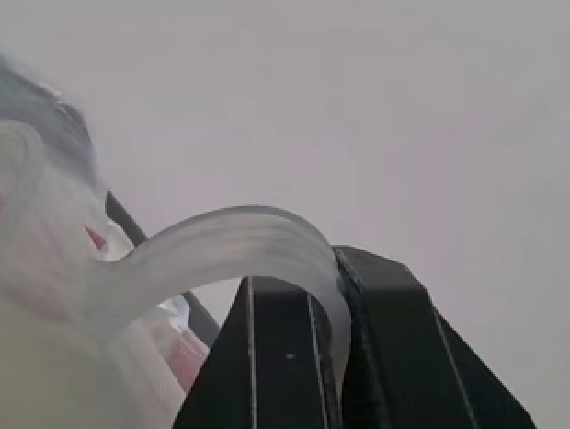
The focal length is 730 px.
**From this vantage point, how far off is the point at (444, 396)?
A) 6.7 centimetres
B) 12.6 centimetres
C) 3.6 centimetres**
A

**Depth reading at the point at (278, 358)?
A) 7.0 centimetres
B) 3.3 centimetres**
A

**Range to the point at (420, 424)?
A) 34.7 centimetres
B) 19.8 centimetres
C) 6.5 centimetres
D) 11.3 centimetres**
C

